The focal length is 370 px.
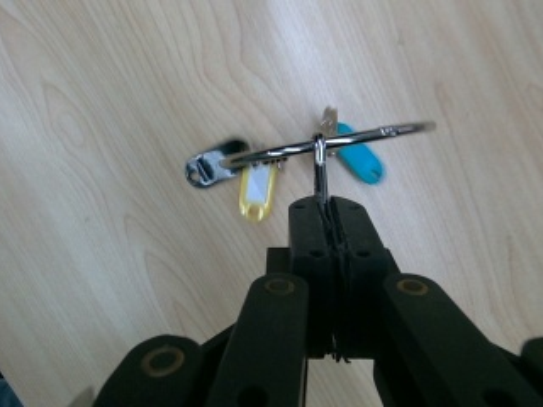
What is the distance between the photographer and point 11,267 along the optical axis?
10.02 inches

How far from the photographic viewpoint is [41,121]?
24.3 cm

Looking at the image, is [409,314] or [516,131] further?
[516,131]

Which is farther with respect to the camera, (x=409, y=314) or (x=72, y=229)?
(x=72, y=229)

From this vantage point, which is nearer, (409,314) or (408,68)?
(409,314)

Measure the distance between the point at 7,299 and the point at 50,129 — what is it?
11.9cm

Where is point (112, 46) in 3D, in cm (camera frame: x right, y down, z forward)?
(-9.9, -9.9, 23.6)

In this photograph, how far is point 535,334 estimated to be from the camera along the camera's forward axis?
0.25m

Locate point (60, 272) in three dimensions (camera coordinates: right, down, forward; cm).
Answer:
(-14.1, 4.6, 25.4)

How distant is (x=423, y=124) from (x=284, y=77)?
0.315 feet

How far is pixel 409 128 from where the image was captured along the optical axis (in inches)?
9.31

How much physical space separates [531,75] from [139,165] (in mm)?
264

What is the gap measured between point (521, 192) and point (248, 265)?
19.3cm

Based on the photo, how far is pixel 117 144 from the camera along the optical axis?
0.798 ft

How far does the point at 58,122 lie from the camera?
242 mm

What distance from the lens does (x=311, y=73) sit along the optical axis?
235 mm

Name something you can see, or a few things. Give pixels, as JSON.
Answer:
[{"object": "key ring", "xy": [331, 143]}]

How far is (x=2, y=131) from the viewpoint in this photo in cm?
24.4
